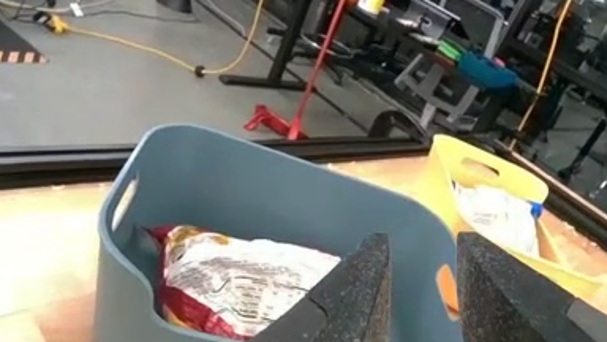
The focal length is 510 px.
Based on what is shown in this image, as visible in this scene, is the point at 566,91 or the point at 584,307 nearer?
the point at 584,307

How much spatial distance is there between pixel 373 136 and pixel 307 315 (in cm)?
60.2

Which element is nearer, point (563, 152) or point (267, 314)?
point (267, 314)

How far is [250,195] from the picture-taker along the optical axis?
1.137ft

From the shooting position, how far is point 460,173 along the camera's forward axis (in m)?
0.527

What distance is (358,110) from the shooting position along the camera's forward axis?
2970 millimetres

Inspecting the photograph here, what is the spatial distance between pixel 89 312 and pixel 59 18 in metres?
2.420

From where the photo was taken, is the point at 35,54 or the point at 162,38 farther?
the point at 162,38

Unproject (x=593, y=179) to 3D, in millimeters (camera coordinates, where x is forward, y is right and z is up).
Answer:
(3082, 1874, -58)

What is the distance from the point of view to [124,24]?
2.704m

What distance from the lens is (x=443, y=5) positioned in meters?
2.547

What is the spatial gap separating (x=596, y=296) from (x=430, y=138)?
27.6 cm

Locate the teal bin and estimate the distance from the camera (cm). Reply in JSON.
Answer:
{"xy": [226, 189], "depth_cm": 34.2}

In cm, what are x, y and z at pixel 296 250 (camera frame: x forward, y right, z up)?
(29.4, -0.3, -4.5)

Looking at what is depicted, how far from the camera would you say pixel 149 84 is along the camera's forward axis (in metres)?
2.245

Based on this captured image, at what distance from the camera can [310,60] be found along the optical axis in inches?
126.62

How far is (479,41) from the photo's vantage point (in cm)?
243.3

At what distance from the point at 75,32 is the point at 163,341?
2474mm
